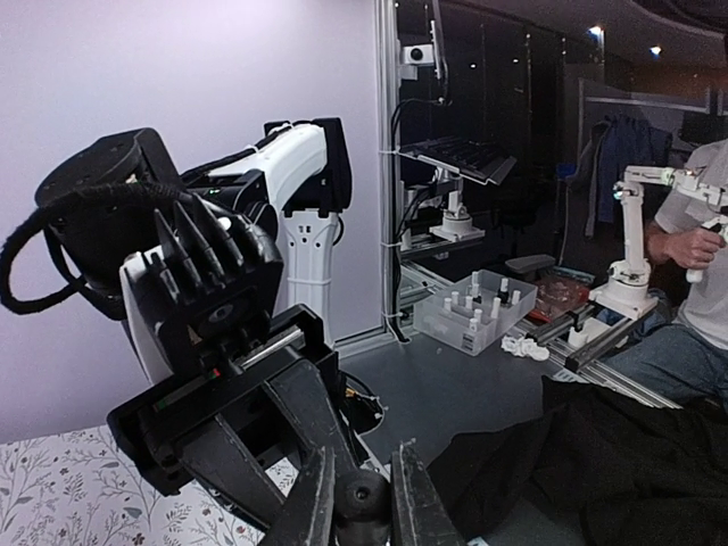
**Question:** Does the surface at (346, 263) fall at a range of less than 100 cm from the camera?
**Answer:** yep

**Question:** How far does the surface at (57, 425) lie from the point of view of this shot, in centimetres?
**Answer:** 54.7 cm

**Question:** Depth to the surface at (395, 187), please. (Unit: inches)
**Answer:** 28.6 in

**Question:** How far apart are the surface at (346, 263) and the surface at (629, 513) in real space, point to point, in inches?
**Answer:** 24.8 in

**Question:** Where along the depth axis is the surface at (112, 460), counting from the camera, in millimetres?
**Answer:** 478 mm

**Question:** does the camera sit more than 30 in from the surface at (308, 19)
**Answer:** nope

